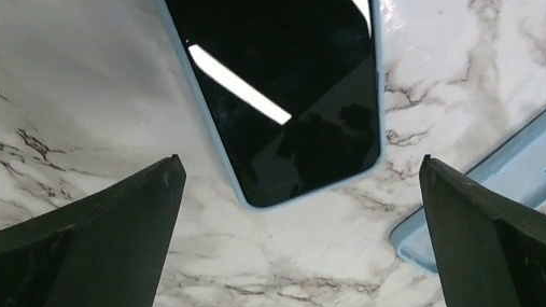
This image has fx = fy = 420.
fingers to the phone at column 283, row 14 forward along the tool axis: 0.042 metres
